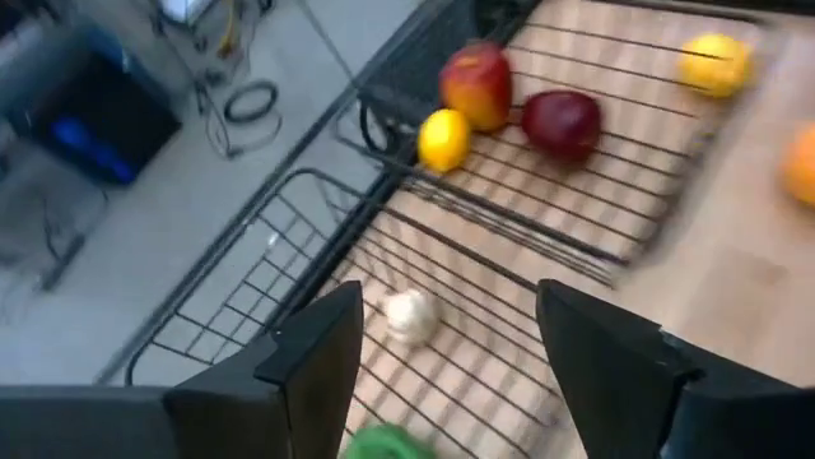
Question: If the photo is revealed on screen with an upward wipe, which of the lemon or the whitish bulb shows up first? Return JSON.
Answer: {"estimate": "the whitish bulb"}

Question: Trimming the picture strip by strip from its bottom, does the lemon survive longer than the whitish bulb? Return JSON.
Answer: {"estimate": "yes"}

